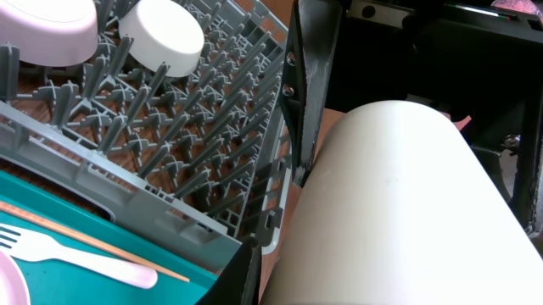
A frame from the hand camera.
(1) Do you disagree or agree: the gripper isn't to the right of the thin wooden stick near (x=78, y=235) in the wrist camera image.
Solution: disagree
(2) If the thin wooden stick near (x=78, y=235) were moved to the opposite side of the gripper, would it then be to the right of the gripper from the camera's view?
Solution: yes
